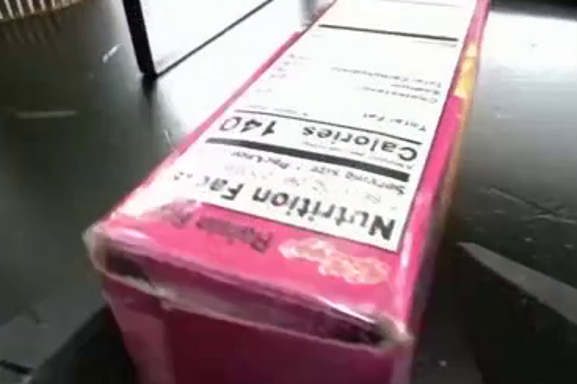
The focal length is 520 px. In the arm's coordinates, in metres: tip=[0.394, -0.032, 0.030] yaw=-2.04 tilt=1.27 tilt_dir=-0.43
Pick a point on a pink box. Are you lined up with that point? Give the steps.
Pink box: pixel (306, 204)
Going straight down, the gripper lands at: (320, 274)
Gap right in the picture ~ -0.002 m
Gap up in the picture ~ -0.019 m, ignoring height (the point only appears above the landing spot because of the viewpoint)
Picture right, in the arm's axes = (cos(yaw), sin(yaw)) = (cos(-2.04), sin(-2.04)) = (-0.452, -0.892)
Picture up, in the arm's axes = (-sin(yaw), cos(yaw)) = (0.892, -0.452)
Move = gap right * picture right + gap up * picture up = -0.002 * (-0.452, -0.892) + (-0.019) * (0.892, -0.452) = (-0.016, 0.010) m
Goal = tip + move = (0.394, -0.032) + (-0.016, 0.010) = (0.378, -0.022) m
Distance to move = sqrt((-0.016)**2 + 0.010**2) = 0.019 m
Lined up (within 0.02 m)? 0.019 < 0.02, so yes
